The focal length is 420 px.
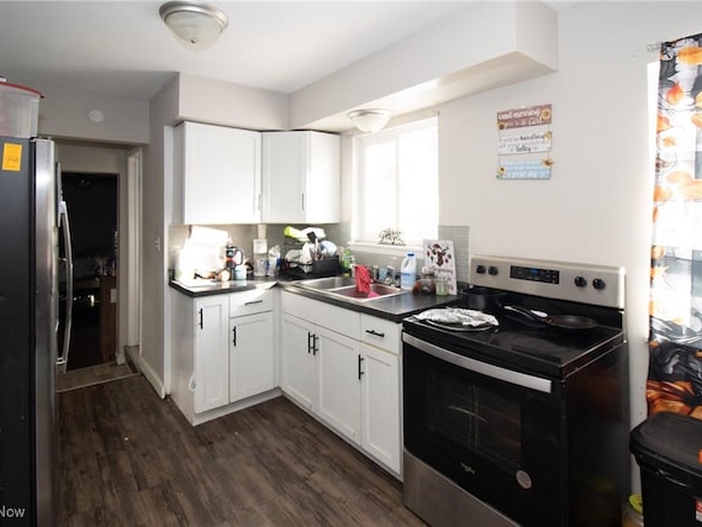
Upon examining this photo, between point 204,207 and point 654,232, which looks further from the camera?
point 204,207

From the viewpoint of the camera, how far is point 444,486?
1.81 meters

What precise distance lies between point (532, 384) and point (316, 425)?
1714mm

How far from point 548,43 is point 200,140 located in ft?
7.34

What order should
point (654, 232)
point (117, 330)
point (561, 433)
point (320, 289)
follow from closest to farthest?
1. point (561, 433)
2. point (654, 232)
3. point (320, 289)
4. point (117, 330)

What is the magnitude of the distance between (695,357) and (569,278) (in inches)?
21.4

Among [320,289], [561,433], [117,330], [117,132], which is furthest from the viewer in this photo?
[117,330]

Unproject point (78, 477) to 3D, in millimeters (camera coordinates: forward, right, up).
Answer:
(2258, -1469, -1150)

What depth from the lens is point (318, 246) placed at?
3250 millimetres

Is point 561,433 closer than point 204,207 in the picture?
Yes

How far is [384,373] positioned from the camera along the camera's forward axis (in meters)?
2.17

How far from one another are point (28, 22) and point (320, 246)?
82.3 inches

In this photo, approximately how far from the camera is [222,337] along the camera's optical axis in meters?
2.86

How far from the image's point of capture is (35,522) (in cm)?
167

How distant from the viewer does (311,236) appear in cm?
332

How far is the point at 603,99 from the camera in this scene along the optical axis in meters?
1.87

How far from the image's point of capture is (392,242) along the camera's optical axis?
9.99 feet

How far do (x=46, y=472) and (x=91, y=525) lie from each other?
1.31 ft

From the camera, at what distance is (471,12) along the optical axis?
1.89 metres

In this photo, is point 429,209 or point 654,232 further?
point 429,209

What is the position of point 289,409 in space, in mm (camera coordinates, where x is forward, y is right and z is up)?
(3012, -444, -1047)

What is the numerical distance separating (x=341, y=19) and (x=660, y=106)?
4.76 feet

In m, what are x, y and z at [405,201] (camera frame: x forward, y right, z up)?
(2.98, 0.39, 0.44)
